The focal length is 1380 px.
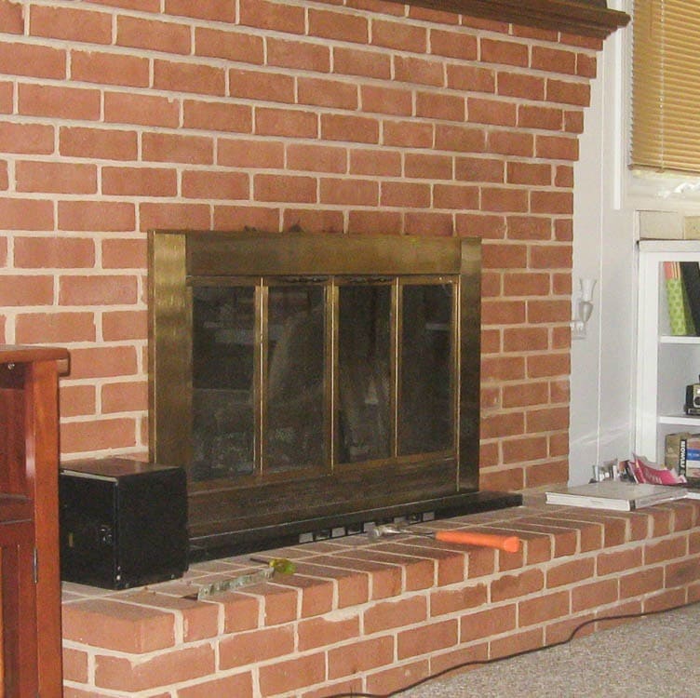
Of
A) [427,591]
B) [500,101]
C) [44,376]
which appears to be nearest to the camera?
[44,376]

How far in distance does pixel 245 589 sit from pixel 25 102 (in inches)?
37.8

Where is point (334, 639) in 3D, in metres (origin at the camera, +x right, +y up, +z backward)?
(-0.03, -0.54, -2.57)

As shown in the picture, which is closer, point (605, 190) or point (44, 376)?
point (44, 376)

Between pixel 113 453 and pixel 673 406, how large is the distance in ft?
6.39

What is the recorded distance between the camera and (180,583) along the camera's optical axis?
251cm

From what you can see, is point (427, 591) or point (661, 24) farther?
point (661, 24)

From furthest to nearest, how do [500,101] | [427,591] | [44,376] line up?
[500,101] → [427,591] → [44,376]

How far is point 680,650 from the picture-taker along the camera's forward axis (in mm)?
3002

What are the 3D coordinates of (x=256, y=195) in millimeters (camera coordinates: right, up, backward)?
(-195, 319, -2867)

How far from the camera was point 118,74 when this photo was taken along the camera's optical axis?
2605 mm

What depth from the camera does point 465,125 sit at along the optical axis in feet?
10.9

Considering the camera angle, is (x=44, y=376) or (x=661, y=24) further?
(x=661, y=24)

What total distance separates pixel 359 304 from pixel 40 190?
2.65 ft

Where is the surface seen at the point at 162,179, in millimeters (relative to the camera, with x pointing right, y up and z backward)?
(-367, 333, -2697)

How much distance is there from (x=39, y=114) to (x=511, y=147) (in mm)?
1353

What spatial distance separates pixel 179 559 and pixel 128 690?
0.32 meters

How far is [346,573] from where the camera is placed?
260 centimetres

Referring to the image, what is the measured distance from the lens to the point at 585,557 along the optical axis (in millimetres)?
3127

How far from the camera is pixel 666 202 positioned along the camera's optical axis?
159 inches

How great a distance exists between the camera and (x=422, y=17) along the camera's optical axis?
3.17m

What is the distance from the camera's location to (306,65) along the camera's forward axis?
293cm

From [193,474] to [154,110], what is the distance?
720mm
